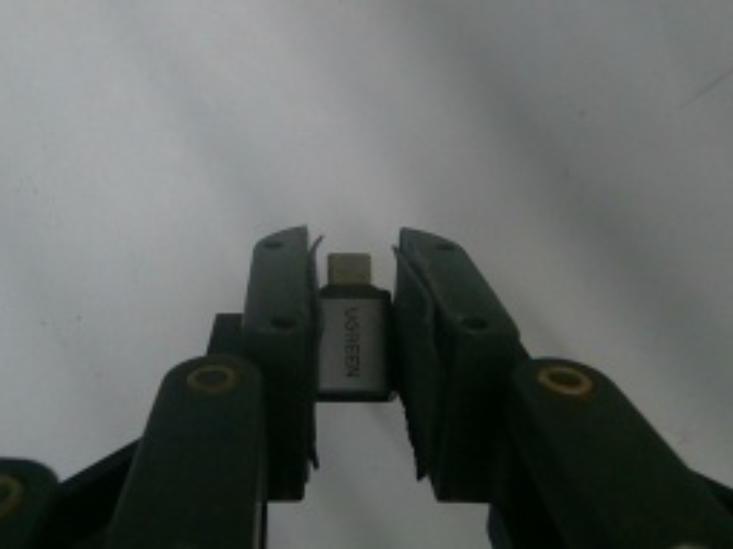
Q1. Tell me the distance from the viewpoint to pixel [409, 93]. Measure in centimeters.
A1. Around 14.3 centimeters.

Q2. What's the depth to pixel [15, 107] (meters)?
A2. Estimated at 0.139 meters.

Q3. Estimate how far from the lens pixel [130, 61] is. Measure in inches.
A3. Pixel [130, 61] sits about 5.6 inches away.

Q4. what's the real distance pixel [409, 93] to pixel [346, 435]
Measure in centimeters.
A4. Straight line: 7.7 centimeters.

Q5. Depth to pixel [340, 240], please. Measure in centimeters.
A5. 13.8 centimeters.

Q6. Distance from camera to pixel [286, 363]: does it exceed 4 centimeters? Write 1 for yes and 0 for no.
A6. 1

